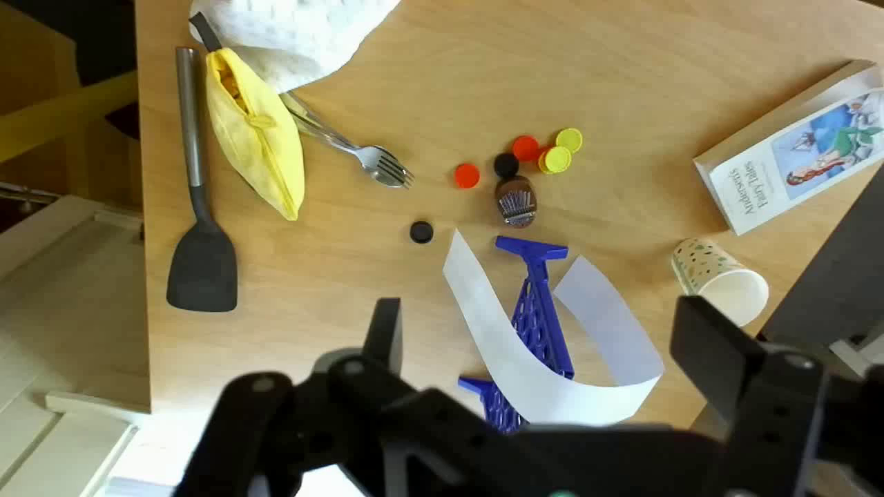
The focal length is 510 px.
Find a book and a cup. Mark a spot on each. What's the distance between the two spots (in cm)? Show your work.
Book: pixel (795, 152), depth ≈ 60.6 cm
Cup: pixel (717, 276), depth ≈ 61.5 cm
Difference in the image plane ≈ 17.2 cm
Depth difference = 61.5 - 60.6 = 0.9 cm
Distance = √(difference in the image plane² + depth difference²) = √(17.2² + 0.9²) = 17.2 cm
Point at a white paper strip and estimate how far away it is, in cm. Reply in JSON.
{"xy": [525, 372], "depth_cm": 52.3}
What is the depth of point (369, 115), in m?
0.619
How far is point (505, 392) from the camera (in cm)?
55.2
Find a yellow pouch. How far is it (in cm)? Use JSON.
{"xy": [255, 130], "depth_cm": 57.0}
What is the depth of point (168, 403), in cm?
88.6
